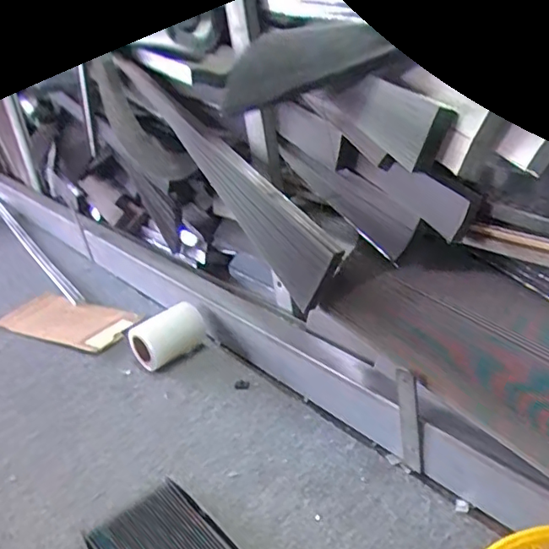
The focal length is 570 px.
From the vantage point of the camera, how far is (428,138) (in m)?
0.479

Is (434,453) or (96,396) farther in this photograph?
(96,396)

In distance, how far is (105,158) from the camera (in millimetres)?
1275

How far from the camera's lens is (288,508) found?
0.656 m

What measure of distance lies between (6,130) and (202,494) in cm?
150.1

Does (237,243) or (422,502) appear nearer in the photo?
(422,502)

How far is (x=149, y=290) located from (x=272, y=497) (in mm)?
618

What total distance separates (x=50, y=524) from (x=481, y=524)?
49.6 cm

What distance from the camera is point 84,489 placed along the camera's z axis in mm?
727

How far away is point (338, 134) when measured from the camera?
2.196 feet

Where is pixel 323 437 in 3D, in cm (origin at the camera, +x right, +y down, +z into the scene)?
(6.4, 21.4, 75.2)

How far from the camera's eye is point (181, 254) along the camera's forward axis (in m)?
1.164

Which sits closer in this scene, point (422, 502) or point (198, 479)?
point (422, 502)

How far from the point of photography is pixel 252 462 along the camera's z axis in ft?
2.421

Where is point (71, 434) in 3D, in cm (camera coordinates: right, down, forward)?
(-29.8, 23.4, 84.2)

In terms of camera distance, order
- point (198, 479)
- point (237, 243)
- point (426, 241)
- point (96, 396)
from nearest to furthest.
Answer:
1. point (426, 241)
2. point (198, 479)
3. point (96, 396)
4. point (237, 243)

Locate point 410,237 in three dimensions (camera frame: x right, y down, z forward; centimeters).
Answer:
(15.1, -4.1, 63.9)

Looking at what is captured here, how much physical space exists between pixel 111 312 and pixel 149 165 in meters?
0.331

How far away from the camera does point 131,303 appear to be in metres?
1.259

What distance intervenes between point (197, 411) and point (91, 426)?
0.159 m

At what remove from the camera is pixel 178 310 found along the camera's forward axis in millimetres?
1005

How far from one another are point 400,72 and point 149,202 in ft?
2.331

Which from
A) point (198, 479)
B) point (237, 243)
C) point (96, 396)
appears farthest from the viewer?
point (237, 243)
